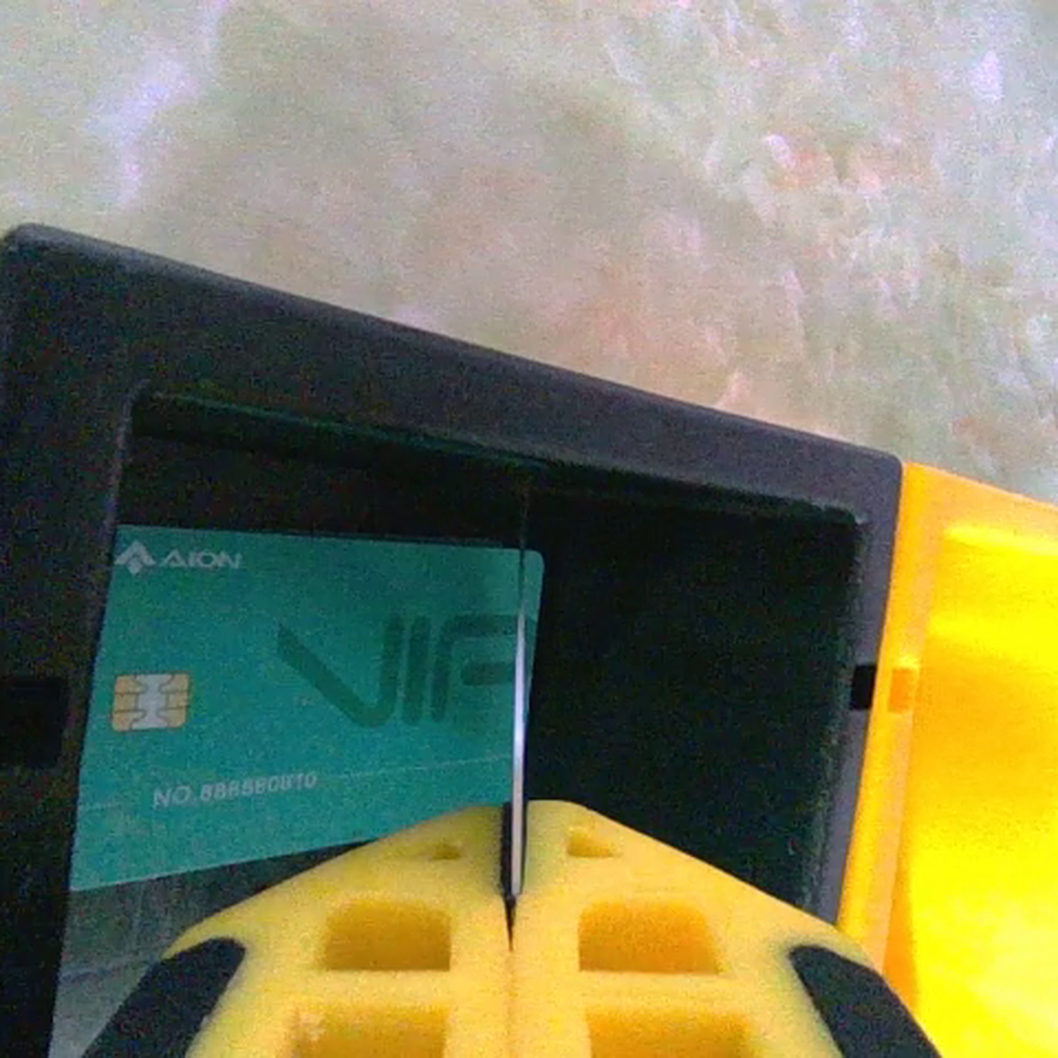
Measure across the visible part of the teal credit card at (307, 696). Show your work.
Real span: about 5.4 cm
Opposite edges: (299, 848), (317, 538)
Span in the image = sqrt((317 - 299)^2 + (848 - 538)^2) = 311 px
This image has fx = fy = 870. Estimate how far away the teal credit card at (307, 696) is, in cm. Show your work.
Distance = focal length * real span / span in the image = 870 * 5.4 / 311 = 15.1 cm
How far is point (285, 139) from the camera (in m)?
0.148
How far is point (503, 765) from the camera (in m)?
0.174
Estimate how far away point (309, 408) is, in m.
0.072
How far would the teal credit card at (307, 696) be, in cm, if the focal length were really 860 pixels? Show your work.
Distance = focal length * real span / span in the image = 860 * 5.4 / 311 = 14.9 cm
